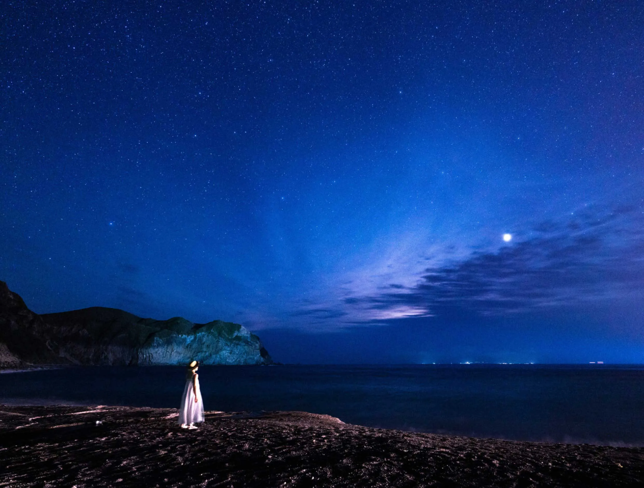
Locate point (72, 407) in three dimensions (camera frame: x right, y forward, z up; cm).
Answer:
(-1440, 1923, -944)

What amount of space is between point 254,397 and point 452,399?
23032mm

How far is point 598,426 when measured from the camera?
24.3 meters

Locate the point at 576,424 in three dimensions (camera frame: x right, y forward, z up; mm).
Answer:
(18751, 24531, -13306)

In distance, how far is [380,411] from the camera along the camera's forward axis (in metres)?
28.5

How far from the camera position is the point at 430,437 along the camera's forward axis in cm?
1284

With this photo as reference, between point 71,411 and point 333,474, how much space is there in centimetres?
1749

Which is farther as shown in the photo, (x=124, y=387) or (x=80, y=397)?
(x=124, y=387)

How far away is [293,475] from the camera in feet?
22.2

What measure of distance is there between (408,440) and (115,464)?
27.6 feet

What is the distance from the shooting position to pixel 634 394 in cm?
4859

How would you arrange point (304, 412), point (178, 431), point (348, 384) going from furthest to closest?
point (348, 384)
point (304, 412)
point (178, 431)

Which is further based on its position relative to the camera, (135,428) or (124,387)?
(124,387)

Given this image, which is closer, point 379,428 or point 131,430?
point 131,430

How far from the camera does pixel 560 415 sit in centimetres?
2812

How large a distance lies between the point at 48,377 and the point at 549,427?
270 feet

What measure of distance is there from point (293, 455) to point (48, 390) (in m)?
45.8

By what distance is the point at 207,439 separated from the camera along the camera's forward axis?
10.3 metres

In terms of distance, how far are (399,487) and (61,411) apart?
18.9 metres

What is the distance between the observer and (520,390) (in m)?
53.0

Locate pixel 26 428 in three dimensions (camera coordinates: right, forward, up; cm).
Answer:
(-1094, 1234, -683)

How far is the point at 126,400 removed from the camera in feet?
107

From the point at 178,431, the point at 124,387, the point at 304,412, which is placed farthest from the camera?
the point at 124,387
